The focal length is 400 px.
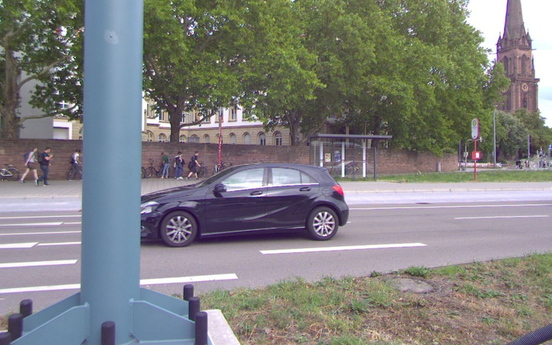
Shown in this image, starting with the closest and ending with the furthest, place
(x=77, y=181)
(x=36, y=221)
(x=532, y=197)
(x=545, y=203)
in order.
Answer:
(x=77, y=181) → (x=36, y=221) → (x=545, y=203) → (x=532, y=197)

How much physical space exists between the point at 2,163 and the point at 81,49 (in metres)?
22.8

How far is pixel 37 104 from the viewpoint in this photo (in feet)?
86.5

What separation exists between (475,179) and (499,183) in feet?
7.76

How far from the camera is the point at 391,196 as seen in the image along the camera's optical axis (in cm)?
1709

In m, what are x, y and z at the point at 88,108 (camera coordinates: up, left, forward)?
(0.33, 1.01, 2.11)

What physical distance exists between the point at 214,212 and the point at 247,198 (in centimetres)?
63

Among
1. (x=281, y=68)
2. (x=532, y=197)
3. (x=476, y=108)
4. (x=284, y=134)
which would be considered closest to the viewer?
(x=532, y=197)

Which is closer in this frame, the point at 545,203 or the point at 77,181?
the point at 77,181

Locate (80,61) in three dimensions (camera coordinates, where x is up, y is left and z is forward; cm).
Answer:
(57, 105, 208)

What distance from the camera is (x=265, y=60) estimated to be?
73.7ft

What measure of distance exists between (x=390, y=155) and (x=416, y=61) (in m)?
9.90

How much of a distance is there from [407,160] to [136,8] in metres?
44.7

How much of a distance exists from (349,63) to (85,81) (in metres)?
25.9

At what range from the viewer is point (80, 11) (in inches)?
82.1

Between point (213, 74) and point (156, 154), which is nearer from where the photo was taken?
point (213, 74)

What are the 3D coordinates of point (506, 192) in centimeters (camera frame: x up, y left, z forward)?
(-83, -1047, 1927)

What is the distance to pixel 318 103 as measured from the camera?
117ft

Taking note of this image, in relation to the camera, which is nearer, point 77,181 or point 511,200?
point 77,181

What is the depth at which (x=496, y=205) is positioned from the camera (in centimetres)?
1370

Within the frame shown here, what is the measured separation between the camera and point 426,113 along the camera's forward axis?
141 ft

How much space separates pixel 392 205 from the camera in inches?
536

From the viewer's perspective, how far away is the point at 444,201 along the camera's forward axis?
50.1 feet
